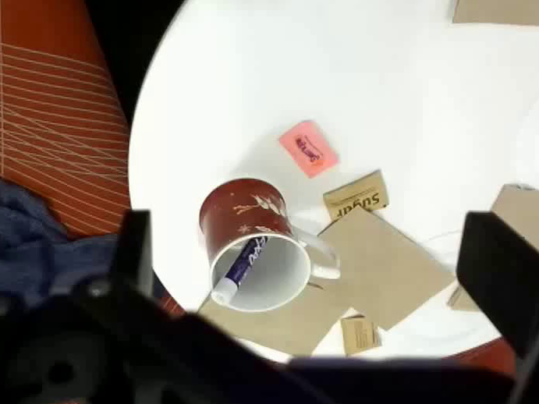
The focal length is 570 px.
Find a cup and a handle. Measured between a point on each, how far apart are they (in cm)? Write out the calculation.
Cup: pixel (242, 214), depth ≈ 52.5 cm
Handle: pixel (328, 272), depth ≈ 53.8 cm
Offset in the image plane ≈ 10.0 cm
Depth offset = 53.8 - 52.5 = 1.3 cm
Straight-line distance = √(offset in the image plane² + depth offset²) = √(10.0² + 1.3²) = 10.1 cm
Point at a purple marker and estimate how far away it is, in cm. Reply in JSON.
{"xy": [225, 289], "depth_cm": 50.7}
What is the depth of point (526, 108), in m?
0.559
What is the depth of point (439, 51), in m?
0.520
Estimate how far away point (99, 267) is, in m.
0.913
